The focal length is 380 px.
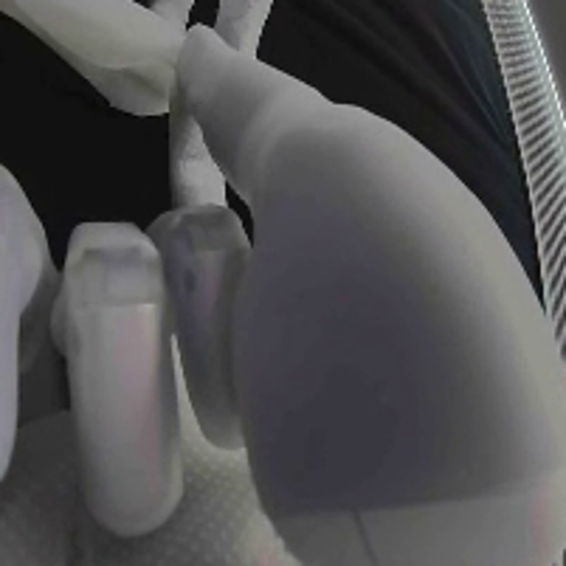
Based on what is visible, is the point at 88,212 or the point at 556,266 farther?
the point at 556,266

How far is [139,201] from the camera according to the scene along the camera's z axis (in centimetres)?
57.3

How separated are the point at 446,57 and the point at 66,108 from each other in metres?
1.305

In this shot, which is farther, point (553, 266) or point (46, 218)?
point (553, 266)

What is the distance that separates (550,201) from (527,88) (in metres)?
0.456

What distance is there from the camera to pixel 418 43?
3.791ft

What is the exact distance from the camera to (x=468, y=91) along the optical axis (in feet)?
4.250

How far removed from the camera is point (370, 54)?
0.986 m

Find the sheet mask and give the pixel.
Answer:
(32, 1)

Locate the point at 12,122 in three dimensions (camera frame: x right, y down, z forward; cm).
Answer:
(-42.0, -18.1, 46.9)

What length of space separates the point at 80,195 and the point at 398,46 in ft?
3.336

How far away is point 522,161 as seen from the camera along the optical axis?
1409 mm

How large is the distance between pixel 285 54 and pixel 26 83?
1.850ft

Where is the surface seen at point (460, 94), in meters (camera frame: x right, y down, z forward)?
(0.675, -0.542, 1.249)

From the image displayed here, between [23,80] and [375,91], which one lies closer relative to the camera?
[23,80]

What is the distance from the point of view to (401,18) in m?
1.128

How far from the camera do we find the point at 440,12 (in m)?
1.312

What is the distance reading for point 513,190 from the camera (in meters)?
1.342
